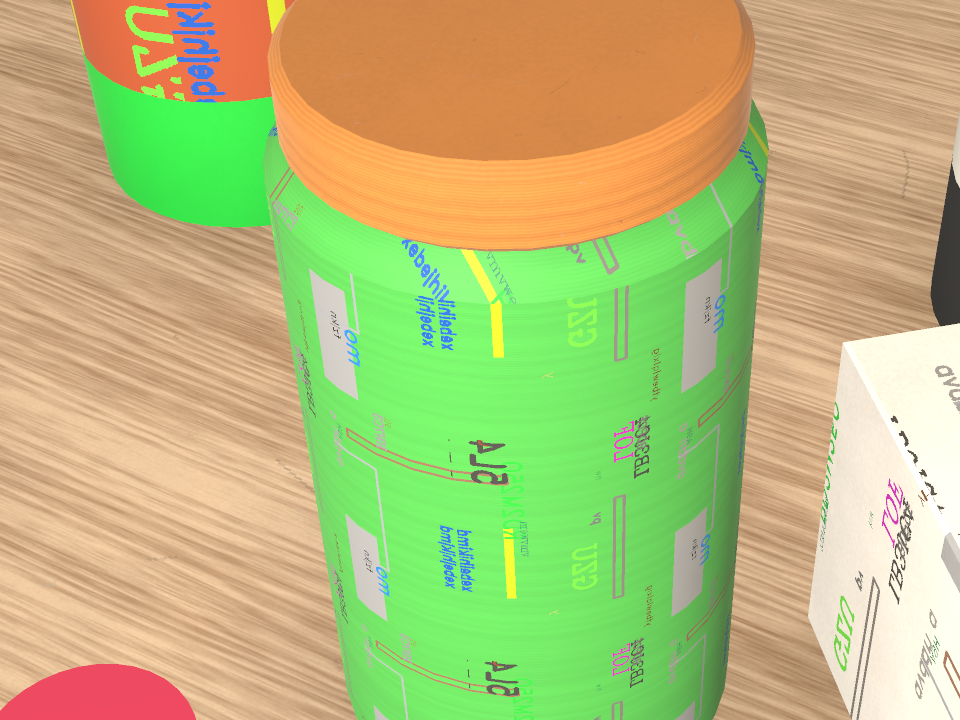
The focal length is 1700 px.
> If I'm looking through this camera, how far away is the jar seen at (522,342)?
23.4 cm
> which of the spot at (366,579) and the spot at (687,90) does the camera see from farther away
the spot at (366,579)
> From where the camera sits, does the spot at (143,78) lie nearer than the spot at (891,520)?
no
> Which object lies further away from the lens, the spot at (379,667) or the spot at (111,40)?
the spot at (111,40)
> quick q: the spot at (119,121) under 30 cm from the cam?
no
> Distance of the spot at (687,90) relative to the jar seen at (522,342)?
4.1 cm
